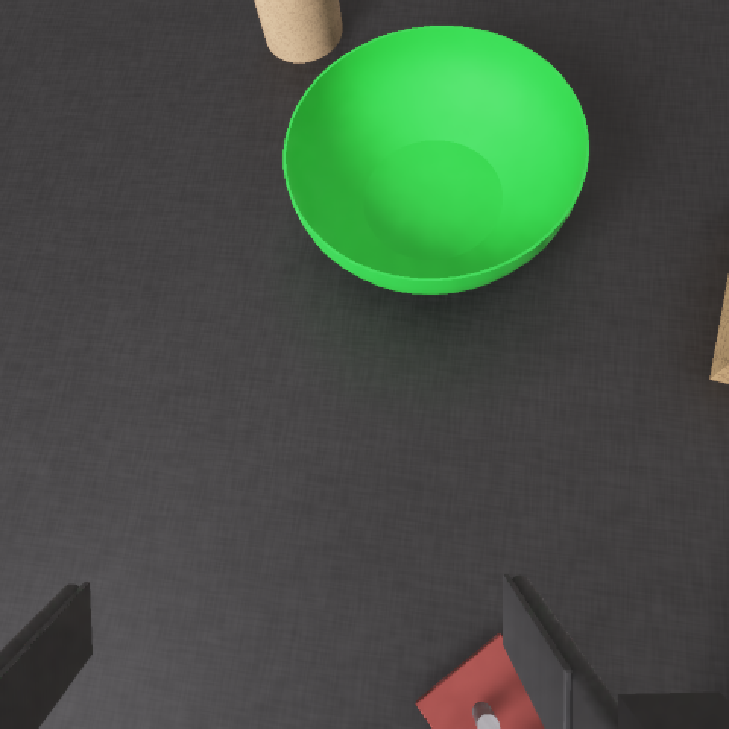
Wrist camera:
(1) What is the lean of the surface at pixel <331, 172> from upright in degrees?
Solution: 53
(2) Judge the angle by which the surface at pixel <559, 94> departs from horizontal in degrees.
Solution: 84
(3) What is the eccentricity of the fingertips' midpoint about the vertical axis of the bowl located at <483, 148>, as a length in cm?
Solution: 24
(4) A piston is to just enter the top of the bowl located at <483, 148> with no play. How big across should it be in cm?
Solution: 16
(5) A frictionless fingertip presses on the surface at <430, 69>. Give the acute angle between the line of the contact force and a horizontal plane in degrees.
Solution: 30
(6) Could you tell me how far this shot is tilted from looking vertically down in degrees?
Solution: 20
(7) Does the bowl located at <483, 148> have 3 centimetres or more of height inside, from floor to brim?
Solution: yes
